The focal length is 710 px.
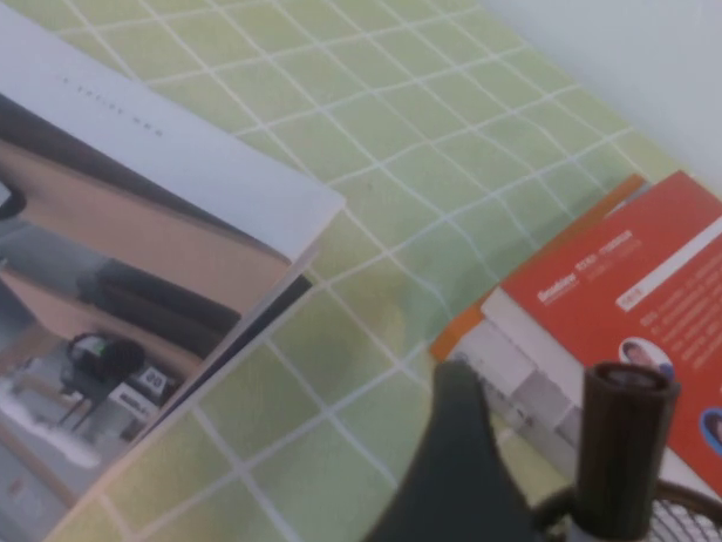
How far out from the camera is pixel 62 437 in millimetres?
200

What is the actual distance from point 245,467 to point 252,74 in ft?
0.771

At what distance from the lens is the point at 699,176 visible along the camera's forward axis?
482 millimetres

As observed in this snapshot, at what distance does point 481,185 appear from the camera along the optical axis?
1.271ft

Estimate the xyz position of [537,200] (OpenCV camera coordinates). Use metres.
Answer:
(0.097, -0.039, 0.395)

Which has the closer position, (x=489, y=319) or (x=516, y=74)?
(x=489, y=319)

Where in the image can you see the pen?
[622, 459]

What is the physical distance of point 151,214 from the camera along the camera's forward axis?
260 mm

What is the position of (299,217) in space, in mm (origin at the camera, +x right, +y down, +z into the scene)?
(-25, -22, 286)

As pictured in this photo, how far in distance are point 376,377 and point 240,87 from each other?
0.613ft

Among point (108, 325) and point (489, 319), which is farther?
point (489, 319)

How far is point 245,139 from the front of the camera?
353 millimetres

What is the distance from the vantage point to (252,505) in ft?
0.754

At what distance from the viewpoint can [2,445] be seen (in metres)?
0.192

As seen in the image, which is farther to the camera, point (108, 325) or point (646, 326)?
point (646, 326)

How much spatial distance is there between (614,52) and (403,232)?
0.833ft

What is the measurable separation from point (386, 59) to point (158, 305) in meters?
0.268

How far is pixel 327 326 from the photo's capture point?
0.289 metres
